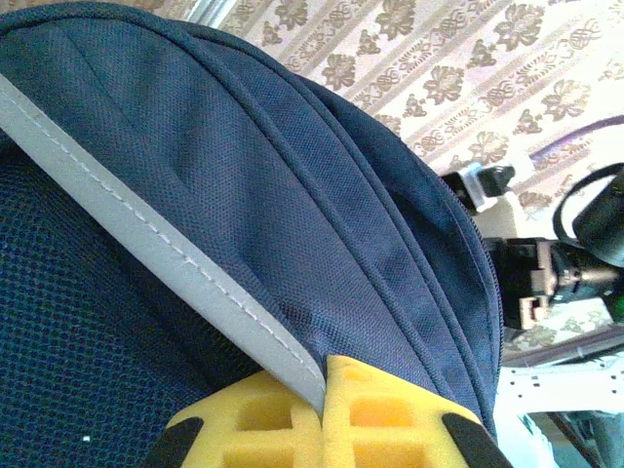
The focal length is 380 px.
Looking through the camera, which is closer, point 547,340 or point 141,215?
point 141,215

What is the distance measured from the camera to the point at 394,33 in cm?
65.9

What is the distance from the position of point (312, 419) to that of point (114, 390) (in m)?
0.054

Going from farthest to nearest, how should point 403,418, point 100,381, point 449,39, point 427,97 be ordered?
point 427,97
point 449,39
point 100,381
point 403,418

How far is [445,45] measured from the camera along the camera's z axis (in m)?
0.640

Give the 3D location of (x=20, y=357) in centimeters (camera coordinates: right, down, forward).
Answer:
(-6.7, 2.8, 8.5)

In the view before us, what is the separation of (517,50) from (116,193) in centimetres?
71.0

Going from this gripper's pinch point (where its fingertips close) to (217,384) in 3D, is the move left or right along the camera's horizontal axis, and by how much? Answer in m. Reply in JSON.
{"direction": "left", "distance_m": 0.025}

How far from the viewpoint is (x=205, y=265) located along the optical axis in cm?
7.2

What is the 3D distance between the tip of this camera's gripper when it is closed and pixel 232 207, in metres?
0.047

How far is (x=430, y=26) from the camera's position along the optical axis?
63.5 cm

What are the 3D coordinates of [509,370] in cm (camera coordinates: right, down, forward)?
(27.9, 19.6, 54.2)

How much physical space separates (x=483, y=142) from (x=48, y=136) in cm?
72.7

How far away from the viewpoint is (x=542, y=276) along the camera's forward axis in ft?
0.879

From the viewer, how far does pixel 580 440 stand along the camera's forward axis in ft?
4.089

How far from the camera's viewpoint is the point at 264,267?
0.304 feet

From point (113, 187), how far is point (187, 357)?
4.2cm

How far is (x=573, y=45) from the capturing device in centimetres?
58.0

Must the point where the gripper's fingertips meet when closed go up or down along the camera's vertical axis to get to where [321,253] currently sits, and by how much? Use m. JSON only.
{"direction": "up", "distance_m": 0.029}

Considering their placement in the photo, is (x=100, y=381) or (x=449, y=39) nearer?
(x=100, y=381)

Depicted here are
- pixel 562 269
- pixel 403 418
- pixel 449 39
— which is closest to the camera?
pixel 403 418

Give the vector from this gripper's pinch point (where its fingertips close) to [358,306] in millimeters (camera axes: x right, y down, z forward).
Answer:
(9, -15, 6)

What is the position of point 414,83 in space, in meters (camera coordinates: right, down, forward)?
(0.180, -0.274, 0.685)

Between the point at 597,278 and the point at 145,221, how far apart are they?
0.355 meters

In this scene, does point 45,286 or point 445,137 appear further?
point 445,137

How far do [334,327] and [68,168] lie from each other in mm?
66

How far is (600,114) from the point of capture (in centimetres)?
60.9
